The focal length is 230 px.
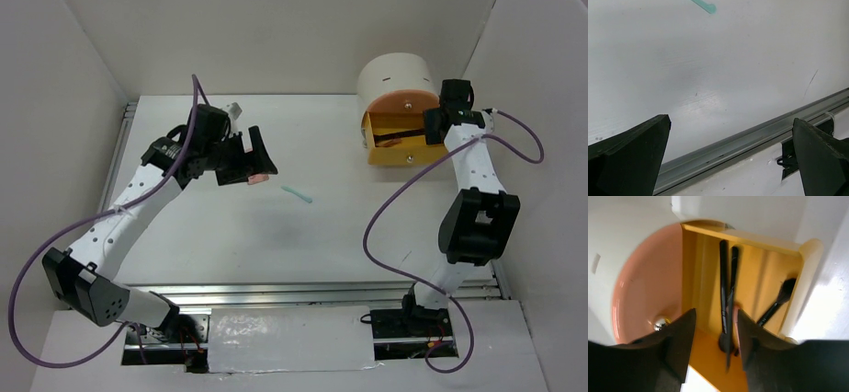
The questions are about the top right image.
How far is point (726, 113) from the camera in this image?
458mm

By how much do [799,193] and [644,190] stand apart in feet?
2.126

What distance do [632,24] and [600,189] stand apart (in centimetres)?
30.3

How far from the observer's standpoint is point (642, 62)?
358mm

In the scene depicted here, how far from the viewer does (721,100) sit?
0.444 m

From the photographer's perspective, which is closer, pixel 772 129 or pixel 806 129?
pixel 806 129

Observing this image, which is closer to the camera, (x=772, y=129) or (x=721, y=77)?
(x=721, y=77)

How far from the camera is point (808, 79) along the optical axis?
0.556m

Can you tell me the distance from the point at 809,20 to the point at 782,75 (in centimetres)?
14.3

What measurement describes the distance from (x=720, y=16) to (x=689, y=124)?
0.656ft

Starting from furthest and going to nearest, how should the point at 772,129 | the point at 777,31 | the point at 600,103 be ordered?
the point at 772,129 → the point at 777,31 → the point at 600,103

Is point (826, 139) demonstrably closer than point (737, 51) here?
Yes

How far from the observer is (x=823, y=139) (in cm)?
9.8

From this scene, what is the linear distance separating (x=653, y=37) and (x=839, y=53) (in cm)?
49.2

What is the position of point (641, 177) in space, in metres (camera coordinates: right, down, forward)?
(-0.037, 0.038, 0.113)

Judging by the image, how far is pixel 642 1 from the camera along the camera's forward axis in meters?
0.337

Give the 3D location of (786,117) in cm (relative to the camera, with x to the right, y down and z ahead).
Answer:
(16.9, 4.7, 55.4)

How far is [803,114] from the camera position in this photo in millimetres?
594

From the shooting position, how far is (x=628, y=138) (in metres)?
0.105

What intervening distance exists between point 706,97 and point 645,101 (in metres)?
0.108

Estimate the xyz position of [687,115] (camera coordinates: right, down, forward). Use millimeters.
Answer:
(-54, 31, 418)

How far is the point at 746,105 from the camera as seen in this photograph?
47.7cm

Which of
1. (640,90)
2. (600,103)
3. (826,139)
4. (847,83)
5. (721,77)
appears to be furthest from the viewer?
(847,83)
